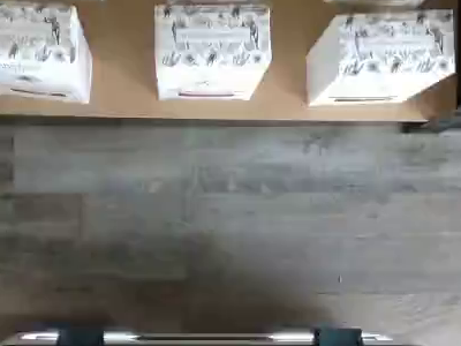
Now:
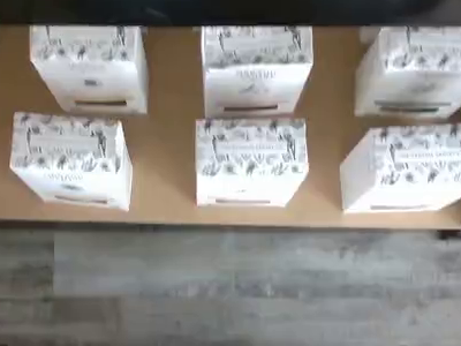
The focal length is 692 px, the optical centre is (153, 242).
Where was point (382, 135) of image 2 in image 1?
[347, 22]
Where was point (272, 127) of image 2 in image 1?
[234, 13]
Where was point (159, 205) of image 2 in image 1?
[120, 98]
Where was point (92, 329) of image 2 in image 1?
[55, 225]
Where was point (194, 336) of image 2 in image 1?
[157, 232]
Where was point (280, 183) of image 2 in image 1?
[242, 74]
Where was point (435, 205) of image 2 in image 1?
[399, 97]
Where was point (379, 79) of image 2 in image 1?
out of view
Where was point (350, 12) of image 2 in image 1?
out of view
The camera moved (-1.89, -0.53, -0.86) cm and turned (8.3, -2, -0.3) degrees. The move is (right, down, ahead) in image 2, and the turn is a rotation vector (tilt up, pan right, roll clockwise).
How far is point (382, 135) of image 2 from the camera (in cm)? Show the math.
In image 1: (347, 22)
Lens distortion: small
Corrected for the turn = (347, 22) rotated by (-8.3, 2, 0.3) degrees = (367, 128)
Shift in x = 367 - 382 = -15 px
Pixels from centre = 367 - 153 = 214 px
Depth = (focal length * move right - pixels from centre * move ahead) / shift = (692 * (-1.89) - 214 * (-0.86)) / (-15) = (-1307.88 - (-184.04)) / (-15) = -1123.84 / (-15) = 74.9 cm
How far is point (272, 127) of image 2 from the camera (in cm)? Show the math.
In image 1: (234, 13)
Lens distortion: small
Corrected for the turn = (234, 13) rotated by (-8.3, 2, 0.3) degrees = (256, 120)
Shift in x = 256 - 272 = -16 px
Pixels from centre = 256 - 153 = 103 px
Depth = (focal length * move right - pixels from centre * move ahead) / shift = (692 * (-1.89) - 103 * (-0.86)) / (-16) = (-1307.88 - (-88.58)) / (-16) = -1219.3 / (-16) = 76.2 cm
